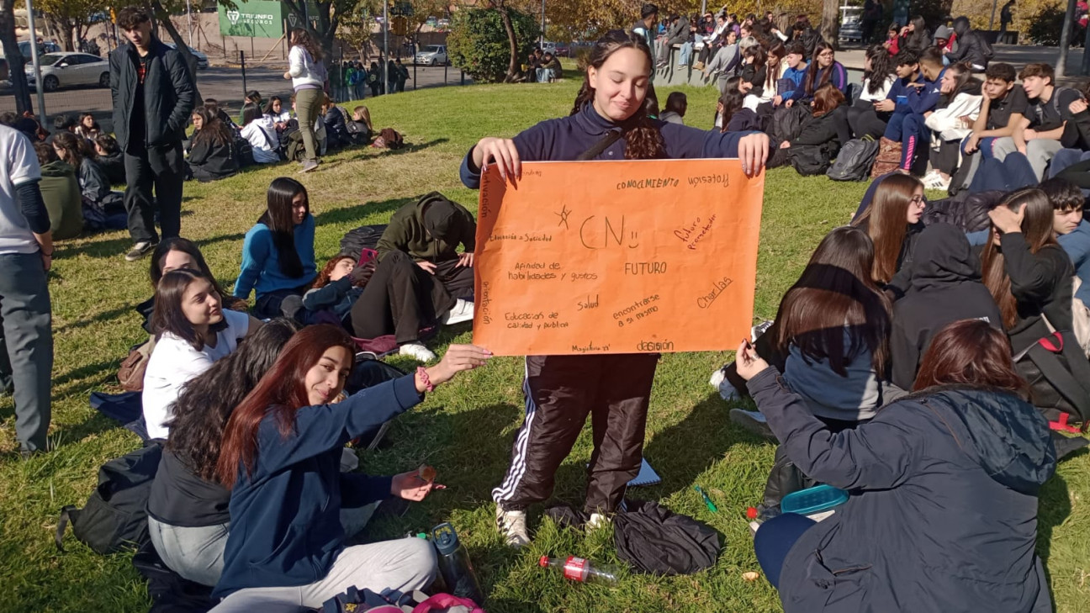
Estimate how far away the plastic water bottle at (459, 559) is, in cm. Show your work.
Endpoints: (449, 523), (479, 606)
Physical size ≈ 37.1 cm
Size in pixels = √((479 - 449)² + (606 - 523)²) = 88 px
Focal length ≈ 800 px
Distance from the camera = focal length × physical size / size in pixels = 800 × 37.1 / 88 = 337.3 cm
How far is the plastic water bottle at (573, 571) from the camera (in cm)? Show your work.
Endpoints: (538, 562), (618, 578)
Physical size ≈ 37.1 cm
Size in pixels = √((618 - 538)² + (578 - 562)²) = 82 px
Distance from the camera = focal length × physical size / size in pixels = 800 × 37.1 / 82 = 362.0 cm
